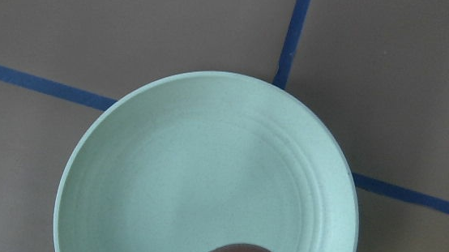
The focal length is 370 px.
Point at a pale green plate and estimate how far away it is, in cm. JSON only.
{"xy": [204, 161], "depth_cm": 26.1}
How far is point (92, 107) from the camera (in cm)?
25.6
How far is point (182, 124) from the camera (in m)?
0.258
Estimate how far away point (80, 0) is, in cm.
25.4
